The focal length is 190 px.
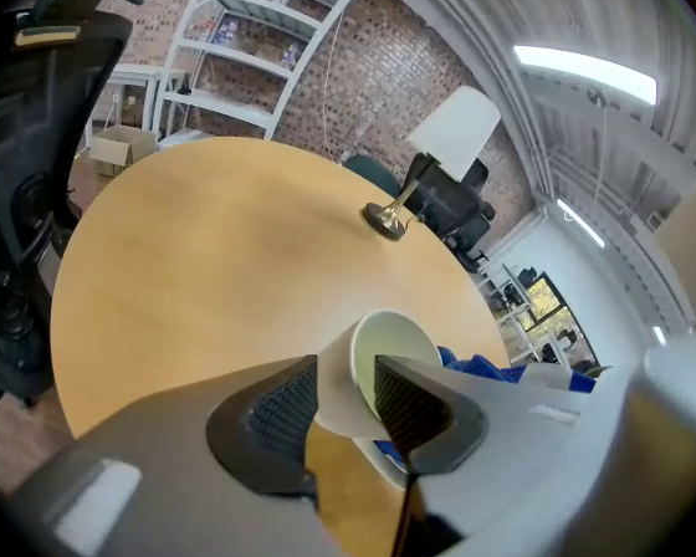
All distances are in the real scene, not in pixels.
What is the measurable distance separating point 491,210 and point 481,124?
273.3cm

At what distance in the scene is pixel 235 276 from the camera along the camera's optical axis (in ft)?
0.595

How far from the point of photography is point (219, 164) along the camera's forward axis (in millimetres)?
277

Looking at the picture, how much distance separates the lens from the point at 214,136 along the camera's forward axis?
137.1 centimetres

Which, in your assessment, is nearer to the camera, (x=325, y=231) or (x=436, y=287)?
(x=325, y=231)

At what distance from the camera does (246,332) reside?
155mm

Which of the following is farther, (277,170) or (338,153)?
(338,153)

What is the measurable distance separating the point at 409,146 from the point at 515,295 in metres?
3.314

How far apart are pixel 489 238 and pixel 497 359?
4.549m

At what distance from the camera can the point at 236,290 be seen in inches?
6.82

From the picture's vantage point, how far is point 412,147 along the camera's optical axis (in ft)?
6.623

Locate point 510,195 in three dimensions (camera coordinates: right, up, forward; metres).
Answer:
(3.460, 1.706, 3.041)

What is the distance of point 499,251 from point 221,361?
16.277 ft

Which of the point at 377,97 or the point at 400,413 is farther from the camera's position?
the point at 377,97

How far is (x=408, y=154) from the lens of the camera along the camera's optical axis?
82.62 inches

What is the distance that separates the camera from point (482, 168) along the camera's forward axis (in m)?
0.776

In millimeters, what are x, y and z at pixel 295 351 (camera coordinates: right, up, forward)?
(-50, -70, 171)
